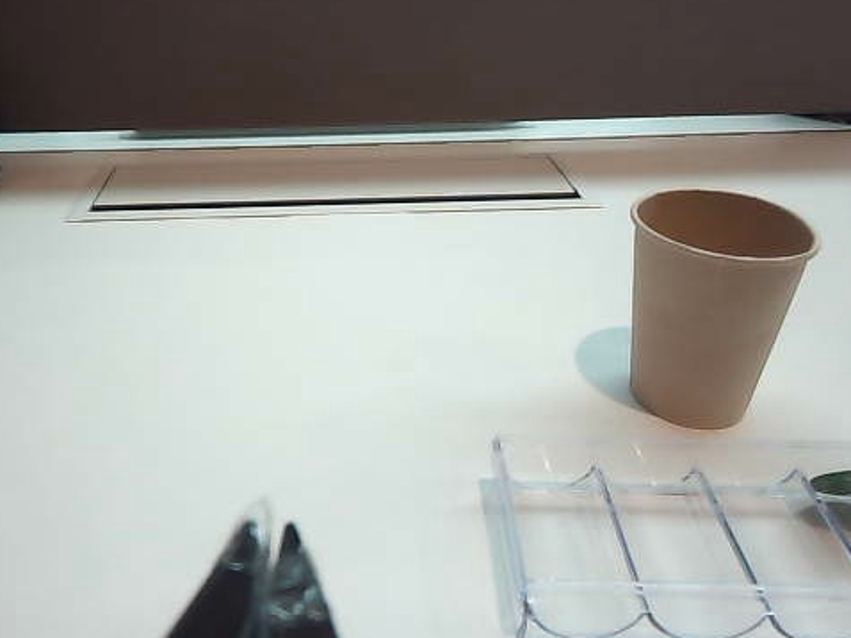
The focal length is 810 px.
[request] What's the physical length of the cup at [714, 332]? No need to be exact. Spell it out.
[reply] One hundred nine millimetres.
[request] Range to the cup at [714, 332]? No need to be exact. Spell it out.
[reply] Three hundred forty-nine millimetres.
[request] What's the straight distance from the tray at [663, 542] over to the cup at [714, 332]? No need to be exact. Spell it out.
[reply] Ninety-three millimetres.
